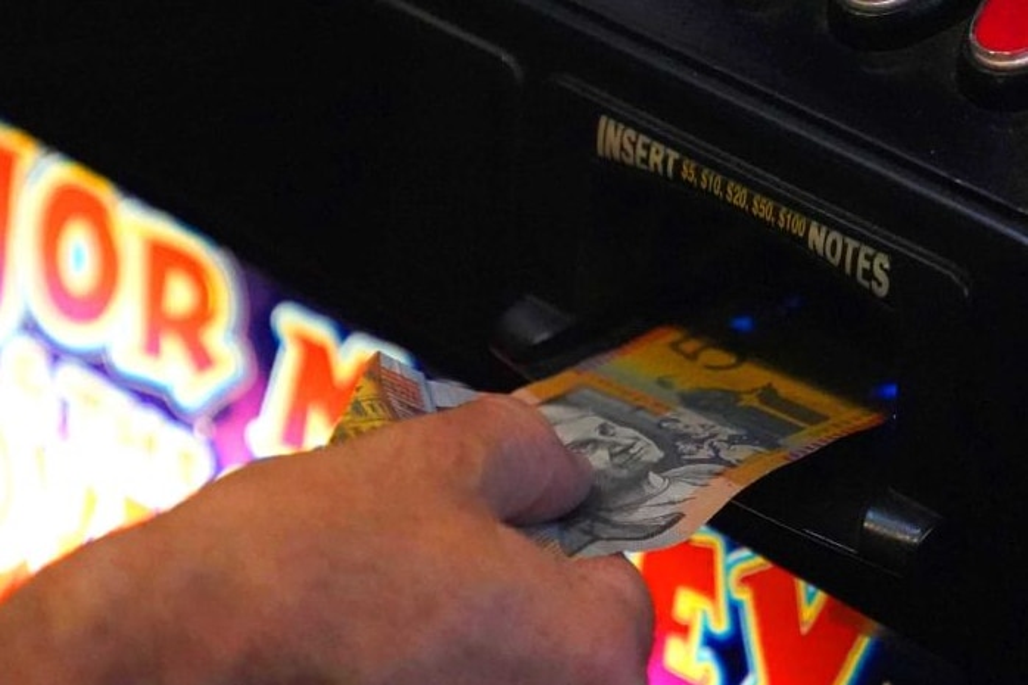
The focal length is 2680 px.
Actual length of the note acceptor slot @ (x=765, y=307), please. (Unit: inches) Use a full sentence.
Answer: Lengthwise, the note acceptor slot @ (x=765, y=307) comes in at around 5.4 inches.
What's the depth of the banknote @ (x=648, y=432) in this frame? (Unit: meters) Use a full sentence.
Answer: Seen from the camera, the banknote @ (x=648, y=432) lies at a depth of 0.632 meters.
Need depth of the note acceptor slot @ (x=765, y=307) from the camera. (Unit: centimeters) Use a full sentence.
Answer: The depth of the note acceptor slot @ (x=765, y=307) is 65.8 centimeters.
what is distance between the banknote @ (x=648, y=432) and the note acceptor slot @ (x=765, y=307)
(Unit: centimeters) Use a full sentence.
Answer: Taking depth into account, the banknote @ (x=648, y=432) and the note acceptor slot @ (x=765, y=307) are 4.9 centimeters apart.
